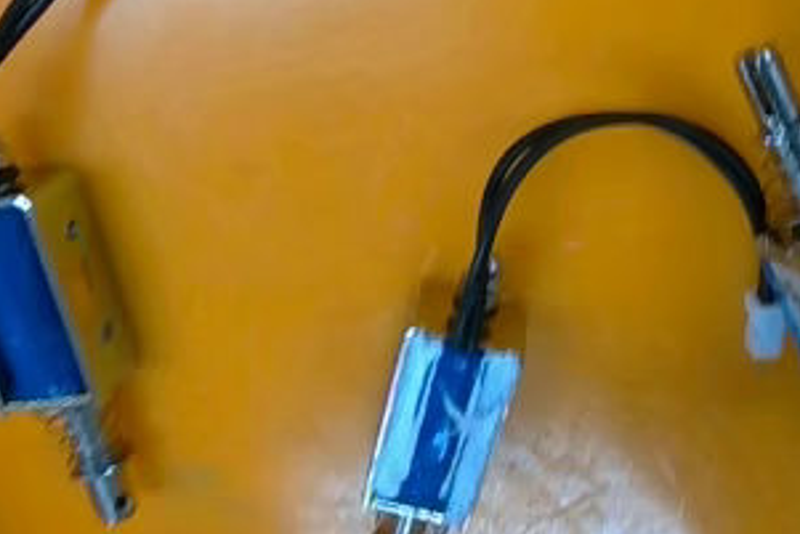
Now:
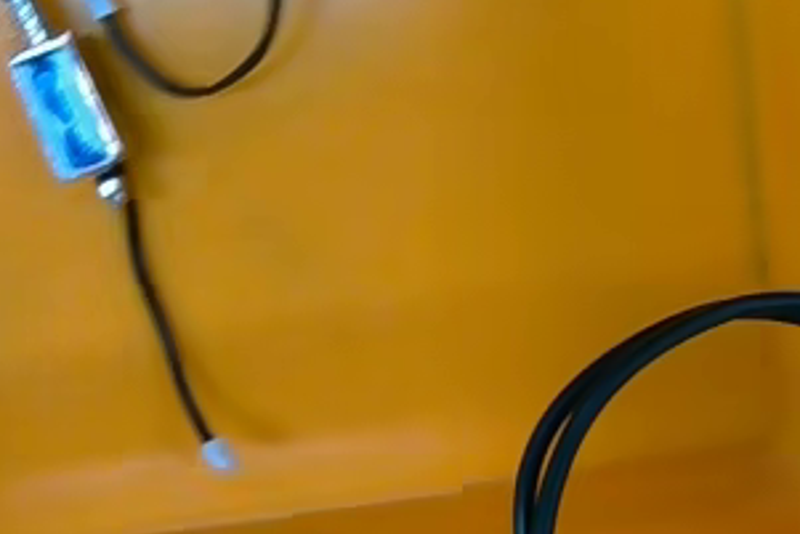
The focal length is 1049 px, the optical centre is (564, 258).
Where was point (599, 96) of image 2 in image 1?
out of view
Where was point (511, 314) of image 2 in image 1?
out of view
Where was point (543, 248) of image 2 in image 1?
out of view
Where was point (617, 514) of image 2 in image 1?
out of view
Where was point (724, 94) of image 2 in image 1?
out of view
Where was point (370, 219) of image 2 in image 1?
out of view
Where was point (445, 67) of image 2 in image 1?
out of view
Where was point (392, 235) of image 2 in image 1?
out of view
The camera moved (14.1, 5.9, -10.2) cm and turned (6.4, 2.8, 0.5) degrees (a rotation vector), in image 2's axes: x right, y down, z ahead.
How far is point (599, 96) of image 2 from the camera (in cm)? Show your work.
Match in image 1: out of view, so can't triangulate
Estimated depth ≈ 24.9 cm
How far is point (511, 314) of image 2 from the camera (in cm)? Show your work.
Match in image 1: out of view, so can't triangulate
Estimated depth ≈ 26.4 cm
